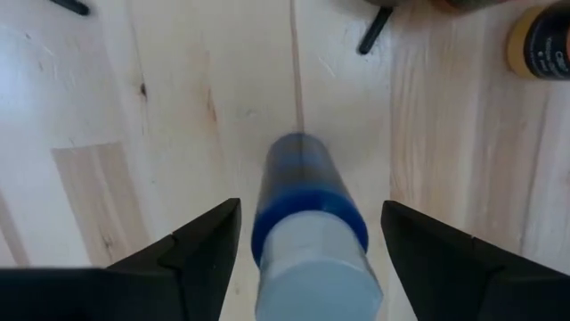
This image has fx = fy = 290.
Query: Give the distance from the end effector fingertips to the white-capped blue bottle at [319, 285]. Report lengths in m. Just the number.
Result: 0.054
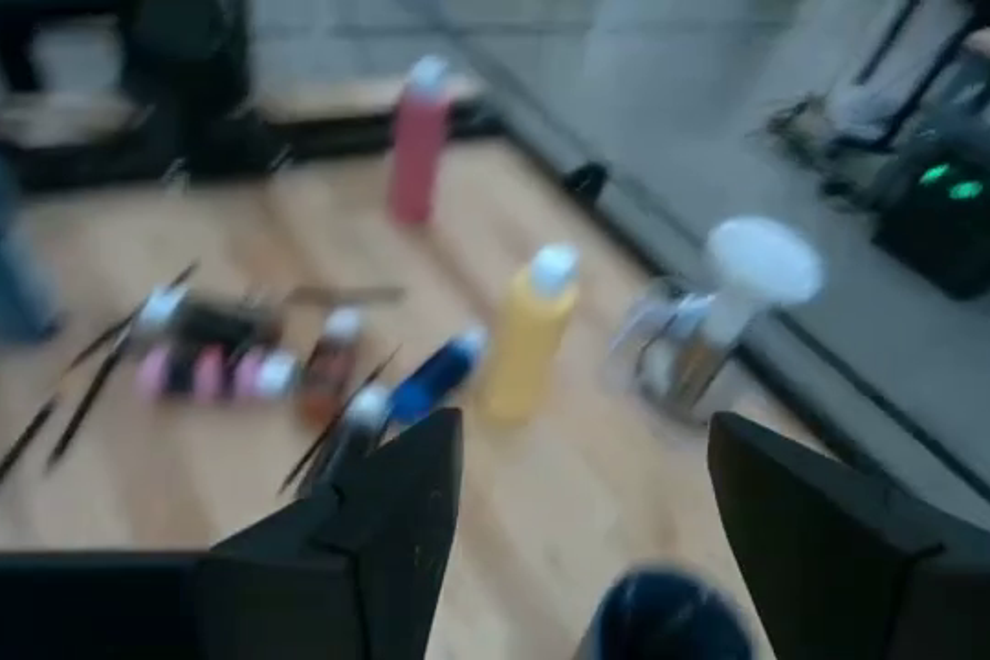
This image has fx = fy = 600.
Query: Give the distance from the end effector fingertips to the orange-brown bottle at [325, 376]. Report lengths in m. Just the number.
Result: 0.382
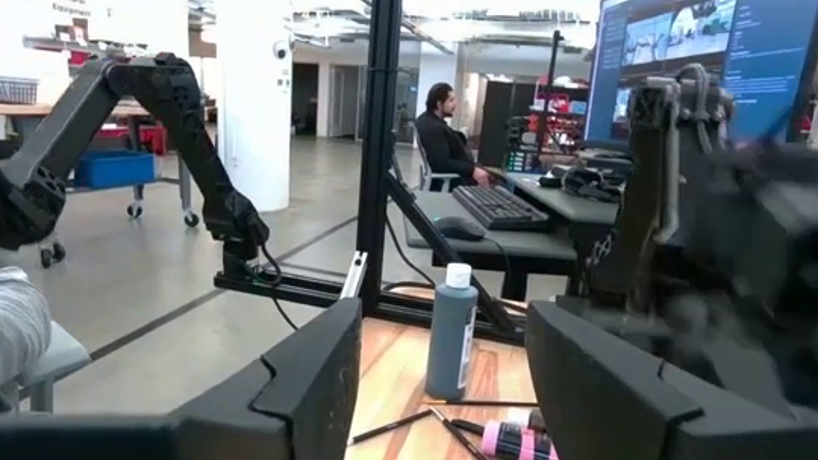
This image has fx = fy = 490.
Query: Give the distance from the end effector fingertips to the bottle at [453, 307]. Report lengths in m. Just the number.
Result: 0.450
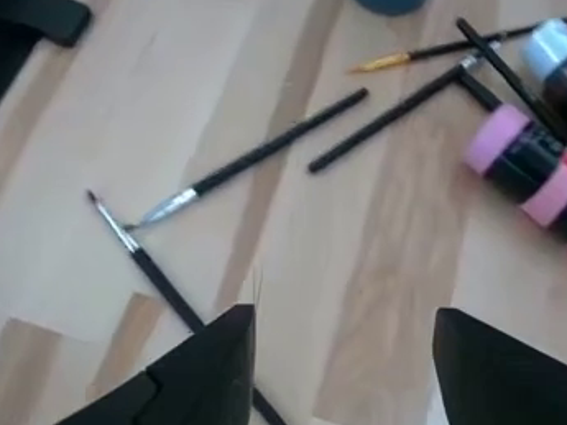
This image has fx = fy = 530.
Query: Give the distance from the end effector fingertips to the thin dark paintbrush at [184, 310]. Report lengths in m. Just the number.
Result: 0.129
